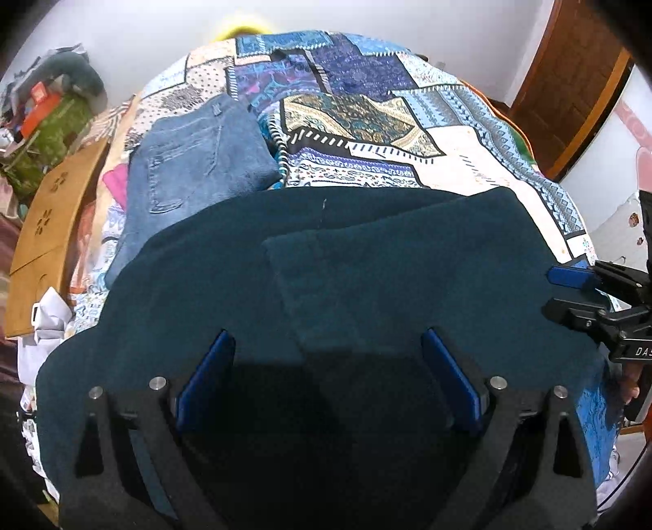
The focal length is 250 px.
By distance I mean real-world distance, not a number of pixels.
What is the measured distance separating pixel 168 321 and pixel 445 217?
0.205 meters

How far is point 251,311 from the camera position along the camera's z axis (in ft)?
0.440

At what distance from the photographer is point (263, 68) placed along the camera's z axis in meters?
0.419

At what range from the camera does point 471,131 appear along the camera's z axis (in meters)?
0.339

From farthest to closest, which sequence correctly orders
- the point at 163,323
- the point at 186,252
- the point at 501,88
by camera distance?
the point at 501,88 > the point at 186,252 > the point at 163,323

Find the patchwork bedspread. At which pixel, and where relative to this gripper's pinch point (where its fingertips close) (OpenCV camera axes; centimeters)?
[408, 122], offset (13.7, -27.4, 23.2)

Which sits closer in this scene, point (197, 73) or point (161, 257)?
point (161, 257)

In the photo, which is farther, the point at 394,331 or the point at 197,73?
the point at 197,73

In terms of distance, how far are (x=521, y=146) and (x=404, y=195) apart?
378mm

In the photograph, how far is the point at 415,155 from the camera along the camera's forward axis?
1.018ft

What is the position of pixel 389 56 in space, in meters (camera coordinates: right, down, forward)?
(0.145, -0.488, 0.425)

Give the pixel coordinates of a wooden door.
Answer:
[571, 94]

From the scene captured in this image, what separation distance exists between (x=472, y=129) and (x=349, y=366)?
43.8cm

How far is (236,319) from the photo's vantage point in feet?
0.431

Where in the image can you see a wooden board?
(49, 212)

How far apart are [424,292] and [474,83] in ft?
7.181

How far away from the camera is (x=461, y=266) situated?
14.9 cm

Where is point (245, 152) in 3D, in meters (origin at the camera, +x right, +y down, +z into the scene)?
(-0.077, -0.105, 0.211)

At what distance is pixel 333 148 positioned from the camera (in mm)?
260

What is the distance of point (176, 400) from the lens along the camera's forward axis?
0.060m
